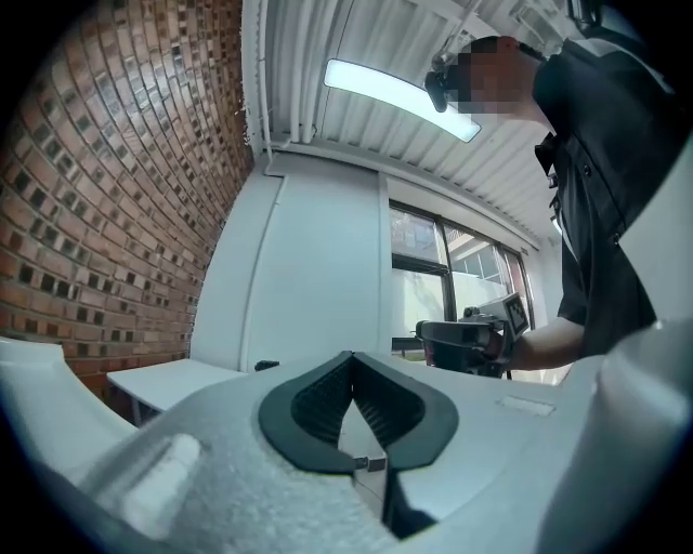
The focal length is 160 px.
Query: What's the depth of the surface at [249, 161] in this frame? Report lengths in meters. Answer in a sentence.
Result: The depth of the surface at [249, 161] is 1.20 meters.
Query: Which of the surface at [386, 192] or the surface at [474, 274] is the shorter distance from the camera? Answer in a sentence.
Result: Of the surface at [386, 192] and the surface at [474, 274], nearest the camera position is the surface at [386, 192].
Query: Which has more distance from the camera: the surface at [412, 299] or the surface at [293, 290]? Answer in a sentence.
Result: Of the surface at [293, 290] and the surface at [412, 299], the camera is farther from the surface at [412, 299].
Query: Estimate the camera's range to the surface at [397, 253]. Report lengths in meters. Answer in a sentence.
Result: Looking through the camera, the surface at [397, 253] is about 1.72 meters away.
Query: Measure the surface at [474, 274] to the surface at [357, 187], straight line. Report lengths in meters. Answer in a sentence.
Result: Measured point to point, the surface at [474, 274] and the surface at [357, 187] are 2.01 meters apart.
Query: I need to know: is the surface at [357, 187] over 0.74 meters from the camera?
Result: Yes
